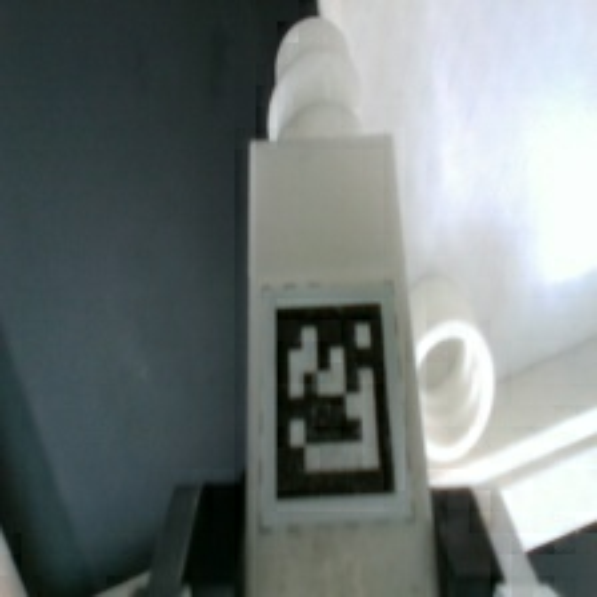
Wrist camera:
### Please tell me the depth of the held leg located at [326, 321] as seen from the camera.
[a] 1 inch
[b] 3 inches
[b] 3 inches

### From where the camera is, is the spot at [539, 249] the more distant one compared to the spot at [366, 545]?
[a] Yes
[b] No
[a] Yes

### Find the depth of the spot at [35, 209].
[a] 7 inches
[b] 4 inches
[a] 7 inches

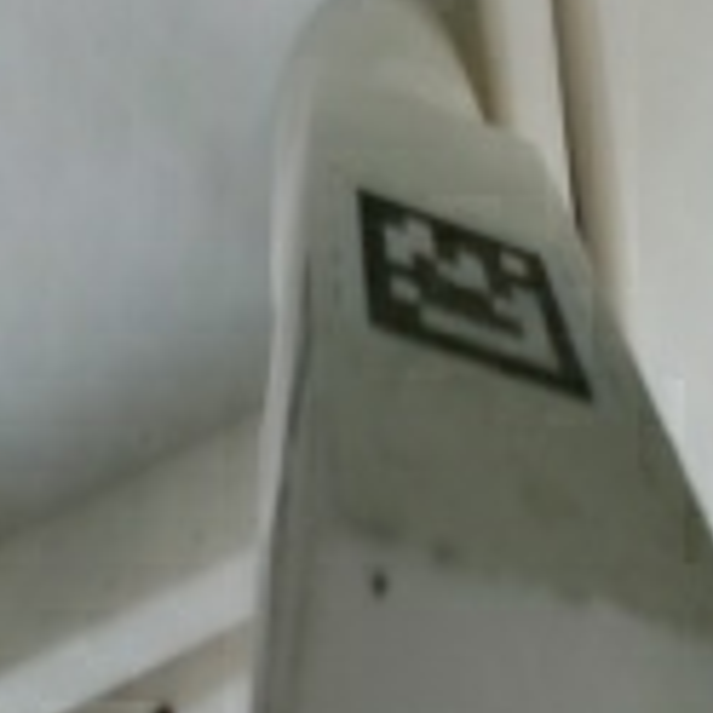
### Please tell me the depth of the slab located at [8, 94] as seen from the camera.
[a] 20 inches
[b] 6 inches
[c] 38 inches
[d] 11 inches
[b] 6 inches

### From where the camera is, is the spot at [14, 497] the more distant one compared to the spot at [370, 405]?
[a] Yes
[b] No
[a] Yes

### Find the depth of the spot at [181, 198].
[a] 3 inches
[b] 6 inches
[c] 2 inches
[b] 6 inches

